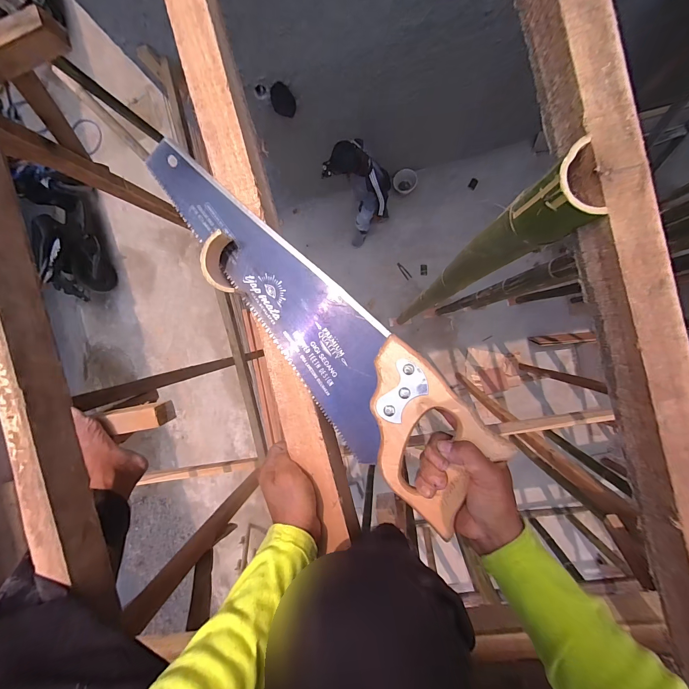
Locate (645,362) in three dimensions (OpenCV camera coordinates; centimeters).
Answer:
(31.2, 2.1, 33.5)

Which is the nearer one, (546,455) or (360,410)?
(360,410)

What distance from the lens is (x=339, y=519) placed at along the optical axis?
1.248 feet

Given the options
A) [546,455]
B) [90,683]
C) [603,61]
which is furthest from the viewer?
[546,455]

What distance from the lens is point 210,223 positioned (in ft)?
1.291

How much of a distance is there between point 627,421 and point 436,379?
0.832ft

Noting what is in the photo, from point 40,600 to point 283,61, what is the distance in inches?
111.67

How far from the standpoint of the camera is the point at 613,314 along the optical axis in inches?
14.24

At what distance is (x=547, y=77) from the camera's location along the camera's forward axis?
37.6 cm

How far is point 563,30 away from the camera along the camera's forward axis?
13.29 inches

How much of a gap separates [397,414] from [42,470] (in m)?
0.496

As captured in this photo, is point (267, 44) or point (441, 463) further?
point (267, 44)

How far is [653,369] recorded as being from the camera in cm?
33.4

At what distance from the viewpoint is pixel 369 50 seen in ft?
7.114

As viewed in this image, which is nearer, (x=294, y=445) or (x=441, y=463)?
(x=441, y=463)

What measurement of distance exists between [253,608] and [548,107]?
61.4cm

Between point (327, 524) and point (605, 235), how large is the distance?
44.5 cm

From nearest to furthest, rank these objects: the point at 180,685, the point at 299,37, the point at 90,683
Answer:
1. the point at 180,685
2. the point at 90,683
3. the point at 299,37

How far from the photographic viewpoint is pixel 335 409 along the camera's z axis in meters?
0.363

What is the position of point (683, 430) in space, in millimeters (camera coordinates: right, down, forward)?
(353, 92, 335)

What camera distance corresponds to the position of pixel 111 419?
733 mm

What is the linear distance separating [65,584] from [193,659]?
0.310 metres

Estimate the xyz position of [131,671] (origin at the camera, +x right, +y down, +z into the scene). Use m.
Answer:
(-0.269, 0.415, 0.395)
